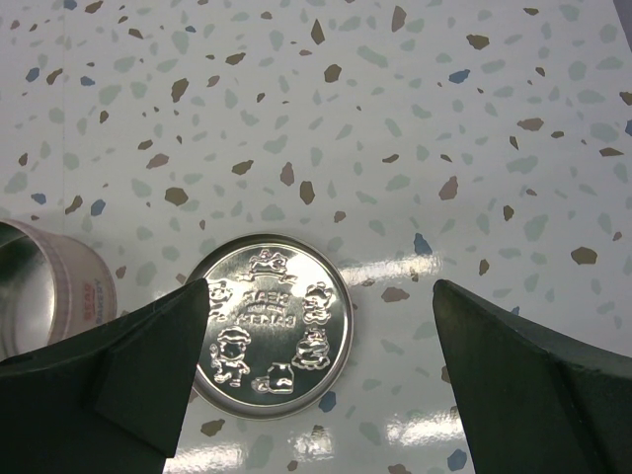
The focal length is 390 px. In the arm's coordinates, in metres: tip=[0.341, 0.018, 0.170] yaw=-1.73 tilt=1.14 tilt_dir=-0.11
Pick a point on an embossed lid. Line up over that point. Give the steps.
Embossed lid: at (279, 328)
Where the gripper would land: (341, 317)
Error right in the picture ≈ -0.047 m
Error up in the picture ≈ -0.008 m
Picture right, in the arm's axes = (cos(yaw), sin(yaw)) = (cos(-1.73), sin(-1.73)) = (-0.159, -0.987)
Picture up, in the arm's axes = (-sin(yaw), cos(yaw)) = (0.987, -0.159)
Move = error right × picture right + error up × picture up = -0.047 × (-0.159, -0.987) + (-0.008) × (0.987, -0.159) = (0.000, 0.048) m
New position = tip + move = (0.341, 0.018) + (0.000, 0.048) = (0.341, 0.066) m
Length of the move = √(0.000² + 0.048²) = 0.048 m
Lined up before moving (within 0.02 m)? 0.048 ≥ 0.02, so no
